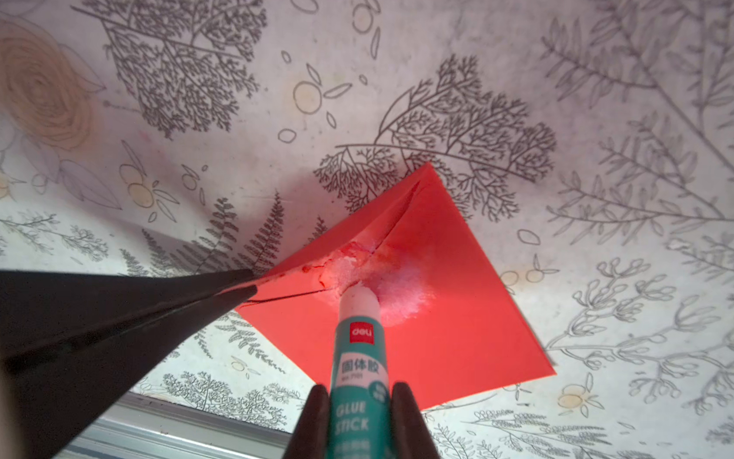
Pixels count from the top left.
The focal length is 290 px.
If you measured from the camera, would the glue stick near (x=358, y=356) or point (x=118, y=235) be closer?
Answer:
glue stick near (x=358, y=356)
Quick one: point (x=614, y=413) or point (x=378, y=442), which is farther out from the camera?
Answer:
point (x=614, y=413)
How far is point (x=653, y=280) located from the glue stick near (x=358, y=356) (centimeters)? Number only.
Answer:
12.2
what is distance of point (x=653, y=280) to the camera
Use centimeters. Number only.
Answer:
11.9
